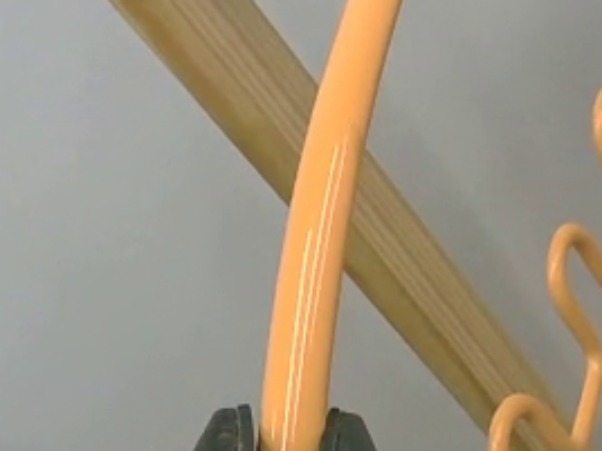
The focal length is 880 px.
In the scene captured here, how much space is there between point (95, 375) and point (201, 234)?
5.90 inches

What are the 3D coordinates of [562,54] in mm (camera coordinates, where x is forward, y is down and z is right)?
(478, -89, 138)

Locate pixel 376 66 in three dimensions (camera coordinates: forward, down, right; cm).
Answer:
(14.8, -2.6, 1.2)

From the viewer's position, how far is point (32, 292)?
1.919ft

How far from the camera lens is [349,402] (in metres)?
0.620

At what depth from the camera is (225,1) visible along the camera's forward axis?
314mm

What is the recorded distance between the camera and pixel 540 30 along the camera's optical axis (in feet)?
1.549

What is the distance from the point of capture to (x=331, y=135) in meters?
0.142

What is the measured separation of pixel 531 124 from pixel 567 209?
0.062 metres

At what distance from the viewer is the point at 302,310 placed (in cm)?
13.1

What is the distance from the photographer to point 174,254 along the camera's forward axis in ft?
1.844

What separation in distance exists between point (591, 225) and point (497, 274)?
6.4 centimetres

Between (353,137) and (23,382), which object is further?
(23,382)

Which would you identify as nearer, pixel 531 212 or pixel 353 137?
pixel 353 137

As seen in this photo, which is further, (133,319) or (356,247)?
(133,319)

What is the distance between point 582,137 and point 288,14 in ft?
0.582

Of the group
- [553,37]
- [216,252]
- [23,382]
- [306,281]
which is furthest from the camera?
[23,382]

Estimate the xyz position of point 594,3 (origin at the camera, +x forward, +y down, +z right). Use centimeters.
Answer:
(46.2, -11.2, 14.9)

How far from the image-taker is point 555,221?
533mm

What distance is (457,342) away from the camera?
381 millimetres

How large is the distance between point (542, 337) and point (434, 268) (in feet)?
0.753

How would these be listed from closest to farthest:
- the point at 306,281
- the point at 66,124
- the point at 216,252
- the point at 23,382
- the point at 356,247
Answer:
the point at 306,281 → the point at 356,247 → the point at 66,124 → the point at 216,252 → the point at 23,382

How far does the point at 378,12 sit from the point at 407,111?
35.3 cm
